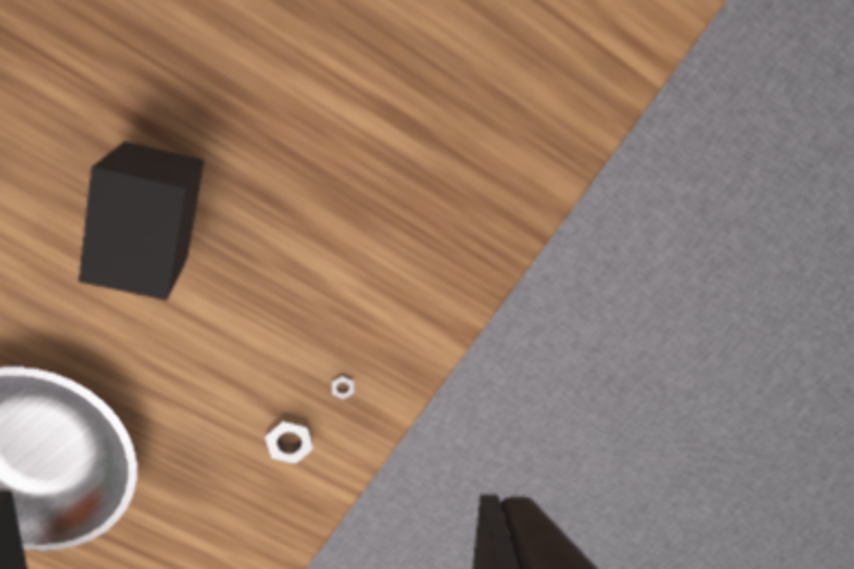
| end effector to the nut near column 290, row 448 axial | 25.0 centimetres |
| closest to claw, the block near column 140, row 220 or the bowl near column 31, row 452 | the block |
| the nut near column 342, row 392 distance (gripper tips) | 27.9 centimetres |
